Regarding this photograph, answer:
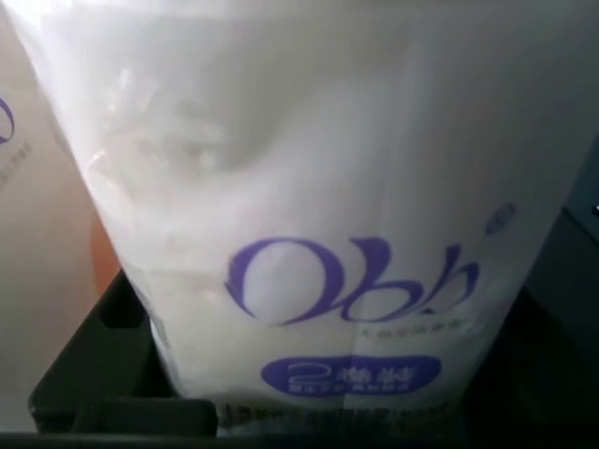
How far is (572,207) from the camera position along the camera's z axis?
22.3 centimetres

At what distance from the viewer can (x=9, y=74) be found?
0.341ft

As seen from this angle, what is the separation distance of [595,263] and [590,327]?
36 mm

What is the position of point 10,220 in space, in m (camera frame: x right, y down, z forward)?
(-0.070, -0.001, 0.094)

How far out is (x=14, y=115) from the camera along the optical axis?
0.332 ft

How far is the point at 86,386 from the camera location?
0.07 metres

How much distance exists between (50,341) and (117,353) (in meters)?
0.05

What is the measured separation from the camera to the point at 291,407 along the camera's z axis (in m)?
0.08

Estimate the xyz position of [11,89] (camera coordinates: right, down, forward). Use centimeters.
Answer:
(-7.6, -3.6, 10.3)

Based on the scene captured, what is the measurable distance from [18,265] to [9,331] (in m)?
0.02

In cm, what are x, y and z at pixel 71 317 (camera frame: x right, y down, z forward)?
(-6.6, 2.7, 11.5)

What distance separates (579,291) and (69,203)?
21.7 centimetres

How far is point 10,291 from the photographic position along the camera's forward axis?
0.309 ft

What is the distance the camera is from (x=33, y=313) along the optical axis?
0.329 ft

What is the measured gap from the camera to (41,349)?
4.07 inches

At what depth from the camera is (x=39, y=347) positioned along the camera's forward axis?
0.10 metres
